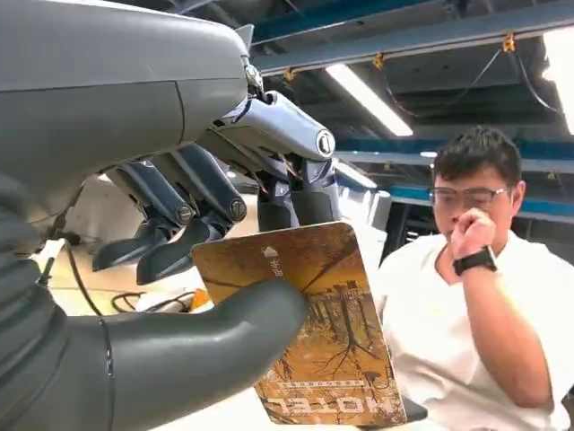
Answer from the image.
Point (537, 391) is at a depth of 25.3 in.
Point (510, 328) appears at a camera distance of 24.9 in.
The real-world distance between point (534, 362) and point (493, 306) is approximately 4.7 in.
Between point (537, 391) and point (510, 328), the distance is 4.9 in.
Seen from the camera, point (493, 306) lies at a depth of 25.1 in.
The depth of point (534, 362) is 25.0 in.
